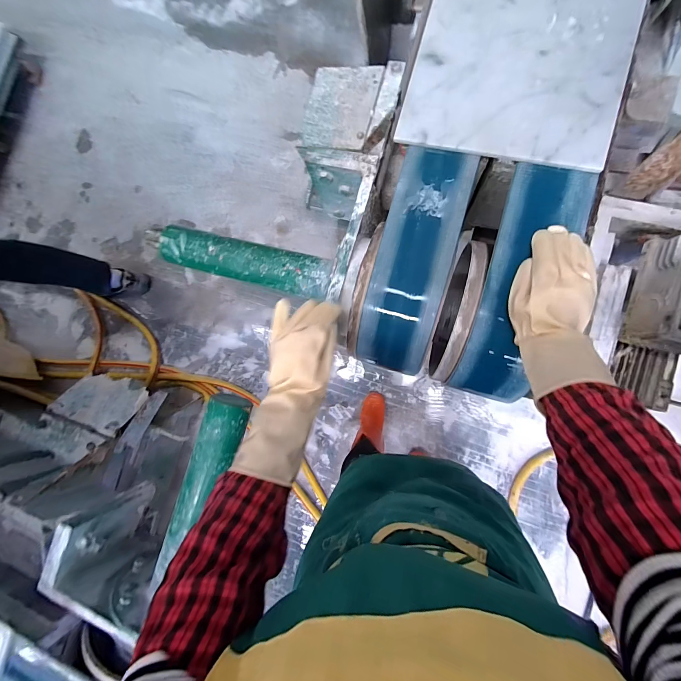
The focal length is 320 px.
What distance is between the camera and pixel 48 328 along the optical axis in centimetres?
149.2

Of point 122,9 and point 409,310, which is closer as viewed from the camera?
point 409,310

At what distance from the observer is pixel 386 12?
1.17m

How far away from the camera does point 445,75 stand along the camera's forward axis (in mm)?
501

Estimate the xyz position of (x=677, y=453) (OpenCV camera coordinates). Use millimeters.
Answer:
(246, 82, 232)

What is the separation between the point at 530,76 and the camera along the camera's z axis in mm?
474

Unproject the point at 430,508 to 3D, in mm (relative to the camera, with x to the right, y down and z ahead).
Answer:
(118, 220, 416)

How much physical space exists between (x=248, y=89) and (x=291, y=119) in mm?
265

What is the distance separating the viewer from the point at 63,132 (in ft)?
4.84

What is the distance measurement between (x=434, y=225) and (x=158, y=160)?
1484 millimetres

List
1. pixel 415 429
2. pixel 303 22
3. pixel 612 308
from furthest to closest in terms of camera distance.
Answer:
1. pixel 303 22
2. pixel 415 429
3. pixel 612 308

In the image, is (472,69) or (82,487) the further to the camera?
(82,487)

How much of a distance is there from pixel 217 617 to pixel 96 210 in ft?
5.84

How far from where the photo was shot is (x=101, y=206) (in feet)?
4.79

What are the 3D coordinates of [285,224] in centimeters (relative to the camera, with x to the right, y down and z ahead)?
(-23.7, -50.2, 137.7)

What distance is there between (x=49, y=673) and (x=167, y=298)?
3.943 feet

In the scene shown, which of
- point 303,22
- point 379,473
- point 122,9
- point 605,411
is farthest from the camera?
point 122,9

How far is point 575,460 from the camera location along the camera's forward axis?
276mm

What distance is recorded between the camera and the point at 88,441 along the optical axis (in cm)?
94.1

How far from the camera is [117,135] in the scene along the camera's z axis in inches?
57.82

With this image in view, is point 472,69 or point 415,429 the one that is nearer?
point 472,69

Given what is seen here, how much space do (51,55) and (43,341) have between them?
1.33 metres

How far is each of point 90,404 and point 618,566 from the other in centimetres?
123.6
